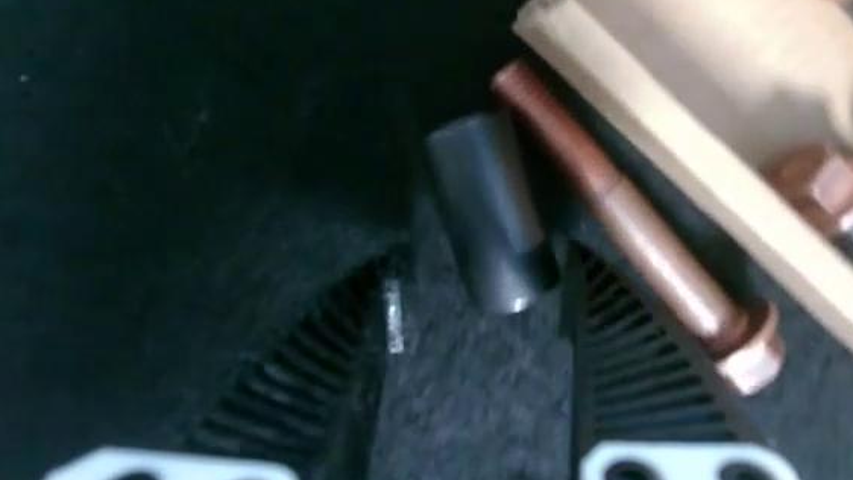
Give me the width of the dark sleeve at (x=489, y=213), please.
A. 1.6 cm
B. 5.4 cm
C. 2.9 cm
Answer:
A.
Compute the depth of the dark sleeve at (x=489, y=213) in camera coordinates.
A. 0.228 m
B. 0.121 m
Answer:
B.
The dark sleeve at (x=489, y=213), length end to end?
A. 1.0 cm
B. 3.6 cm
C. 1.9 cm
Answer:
B.
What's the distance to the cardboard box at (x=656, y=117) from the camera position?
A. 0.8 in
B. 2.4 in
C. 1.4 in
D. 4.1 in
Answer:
D.
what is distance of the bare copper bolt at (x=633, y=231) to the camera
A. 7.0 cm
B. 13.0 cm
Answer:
B.
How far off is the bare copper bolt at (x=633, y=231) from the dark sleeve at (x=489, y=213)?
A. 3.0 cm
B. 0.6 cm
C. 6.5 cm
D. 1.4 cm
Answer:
A.
